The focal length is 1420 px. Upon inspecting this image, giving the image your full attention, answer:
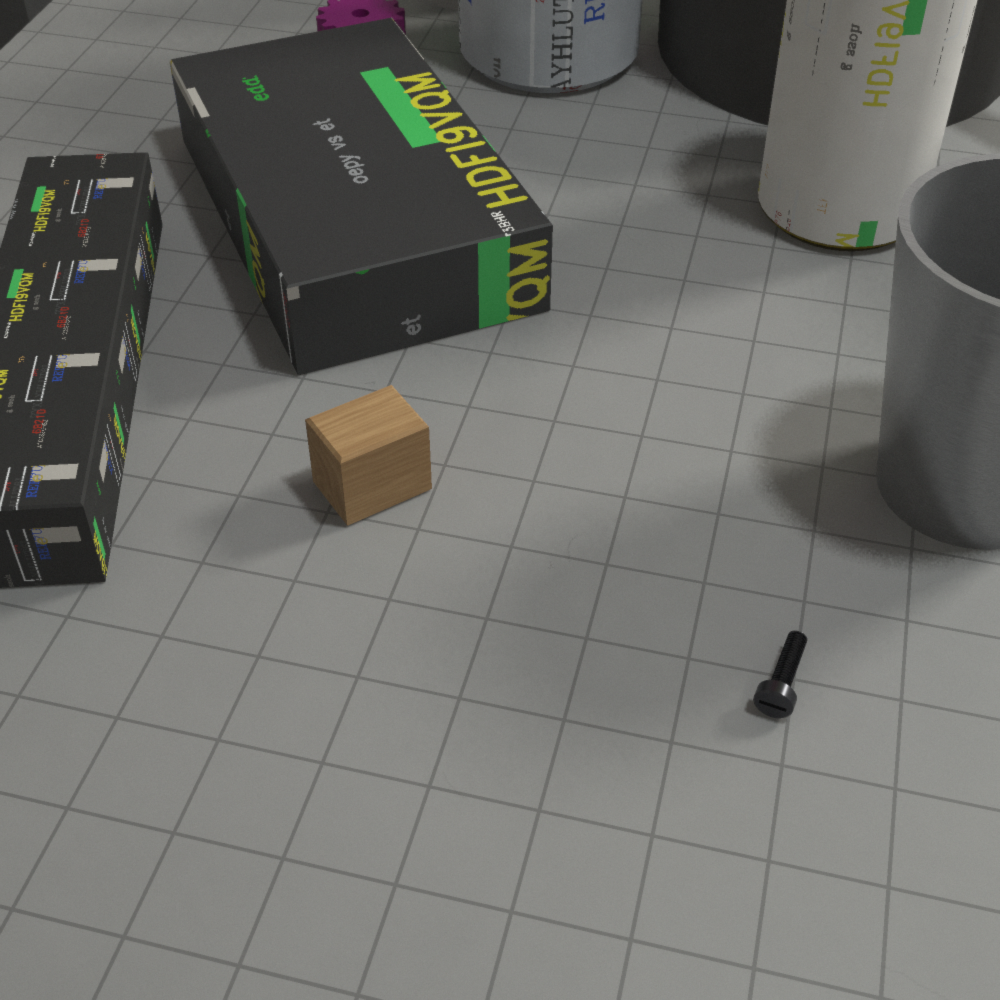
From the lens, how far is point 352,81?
570 millimetres

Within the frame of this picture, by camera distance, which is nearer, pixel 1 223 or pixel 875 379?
pixel 875 379

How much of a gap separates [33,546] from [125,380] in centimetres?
8.1

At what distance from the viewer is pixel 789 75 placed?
1.709ft

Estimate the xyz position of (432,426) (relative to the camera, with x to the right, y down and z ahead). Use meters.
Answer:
(-0.023, -0.025, 0.482)

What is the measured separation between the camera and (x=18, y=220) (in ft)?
1.67

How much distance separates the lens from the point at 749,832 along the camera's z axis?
370mm

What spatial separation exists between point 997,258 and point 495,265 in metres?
0.17

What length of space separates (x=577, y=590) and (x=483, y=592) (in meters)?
0.03

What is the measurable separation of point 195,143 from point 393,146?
96 mm

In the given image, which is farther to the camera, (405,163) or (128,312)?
(405,163)

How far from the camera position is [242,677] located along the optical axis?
40.6cm

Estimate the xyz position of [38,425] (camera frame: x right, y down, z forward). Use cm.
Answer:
(-14.1, -2.3, 43.1)

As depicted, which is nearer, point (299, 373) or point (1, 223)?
point (299, 373)

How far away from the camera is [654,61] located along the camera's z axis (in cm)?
66.3

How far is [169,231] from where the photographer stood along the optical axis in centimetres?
56.4

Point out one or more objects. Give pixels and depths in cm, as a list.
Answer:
- box [71,358]: 45.4 cm

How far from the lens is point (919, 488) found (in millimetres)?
434
